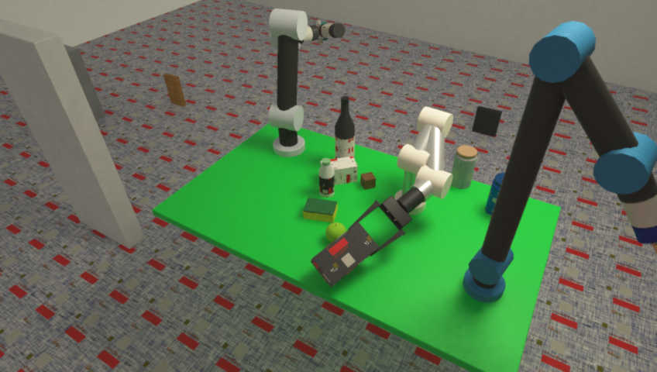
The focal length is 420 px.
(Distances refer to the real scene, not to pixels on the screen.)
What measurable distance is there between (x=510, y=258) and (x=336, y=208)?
582mm

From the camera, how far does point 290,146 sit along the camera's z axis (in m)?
1.751

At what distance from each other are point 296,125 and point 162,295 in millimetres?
1122

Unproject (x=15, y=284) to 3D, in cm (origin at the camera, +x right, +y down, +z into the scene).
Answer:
(-159.6, 50.4, 215.9)

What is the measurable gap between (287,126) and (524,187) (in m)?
0.972

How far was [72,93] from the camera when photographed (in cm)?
179.3

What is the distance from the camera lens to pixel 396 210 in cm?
127.4

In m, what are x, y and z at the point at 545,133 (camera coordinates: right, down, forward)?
(0.439, -0.106, 0.858)

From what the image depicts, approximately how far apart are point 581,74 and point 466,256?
27.56 inches

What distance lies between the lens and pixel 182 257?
7.469ft

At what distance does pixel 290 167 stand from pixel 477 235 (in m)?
0.753

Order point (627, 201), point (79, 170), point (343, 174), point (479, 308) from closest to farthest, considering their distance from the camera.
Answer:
point (627, 201), point (479, 308), point (343, 174), point (79, 170)

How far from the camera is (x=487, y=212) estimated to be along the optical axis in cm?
145.4

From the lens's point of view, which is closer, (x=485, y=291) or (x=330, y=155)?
(x=485, y=291)

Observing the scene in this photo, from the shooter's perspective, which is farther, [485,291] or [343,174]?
[343,174]

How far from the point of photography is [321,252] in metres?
1.194

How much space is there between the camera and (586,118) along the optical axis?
2.571 ft

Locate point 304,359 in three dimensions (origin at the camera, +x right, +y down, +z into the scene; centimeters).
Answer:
(-10.1, 74.5, 181.1)

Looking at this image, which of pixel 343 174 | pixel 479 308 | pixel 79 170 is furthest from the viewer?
pixel 79 170

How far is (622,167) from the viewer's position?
2.529ft

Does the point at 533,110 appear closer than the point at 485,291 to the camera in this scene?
Yes

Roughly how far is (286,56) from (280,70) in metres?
0.057

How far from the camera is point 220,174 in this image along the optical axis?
167.2 centimetres
